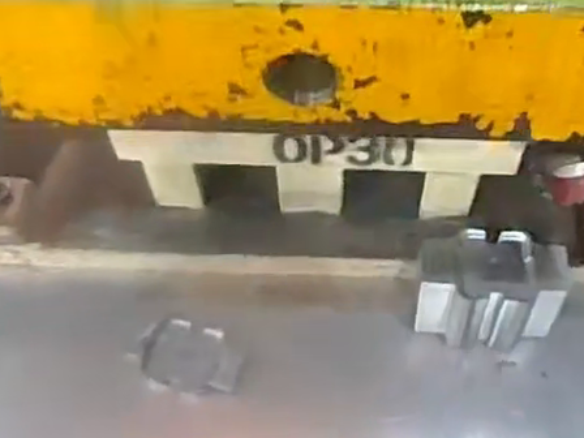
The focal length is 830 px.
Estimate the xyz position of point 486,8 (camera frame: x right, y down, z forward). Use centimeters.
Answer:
(7.2, -7.6, 31.7)

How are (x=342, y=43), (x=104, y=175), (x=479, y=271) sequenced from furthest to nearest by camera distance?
1. (x=104, y=175)
2. (x=479, y=271)
3. (x=342, y=43)

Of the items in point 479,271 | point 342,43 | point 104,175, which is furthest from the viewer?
point 104,175

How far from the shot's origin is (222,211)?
0.670 m

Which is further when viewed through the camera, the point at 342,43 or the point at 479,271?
the point at 479,271

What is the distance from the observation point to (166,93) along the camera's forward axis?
1.202ft

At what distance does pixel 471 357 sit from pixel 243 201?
0.216m

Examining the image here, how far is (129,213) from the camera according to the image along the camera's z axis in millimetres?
670

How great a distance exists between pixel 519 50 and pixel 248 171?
35.6cm

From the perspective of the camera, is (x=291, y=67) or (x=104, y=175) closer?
(x=291, y=67)

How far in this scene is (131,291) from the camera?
2.160ft

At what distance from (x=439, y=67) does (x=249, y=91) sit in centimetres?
8.0

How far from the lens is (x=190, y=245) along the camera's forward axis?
26.51 inches

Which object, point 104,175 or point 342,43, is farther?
point 104,175

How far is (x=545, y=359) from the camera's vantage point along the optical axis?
2.045 ft

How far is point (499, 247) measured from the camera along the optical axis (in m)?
0.593

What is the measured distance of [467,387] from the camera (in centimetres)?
61.9

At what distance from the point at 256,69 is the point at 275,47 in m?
0.017

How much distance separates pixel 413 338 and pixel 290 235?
12.8 cm

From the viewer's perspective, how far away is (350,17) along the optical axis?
32.5 cm

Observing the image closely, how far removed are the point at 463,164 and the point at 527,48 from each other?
0.862 ft

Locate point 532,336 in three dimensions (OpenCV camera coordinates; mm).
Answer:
(184, 90, 622)

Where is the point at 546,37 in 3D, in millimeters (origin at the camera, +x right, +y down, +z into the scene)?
(97, -68, 324)
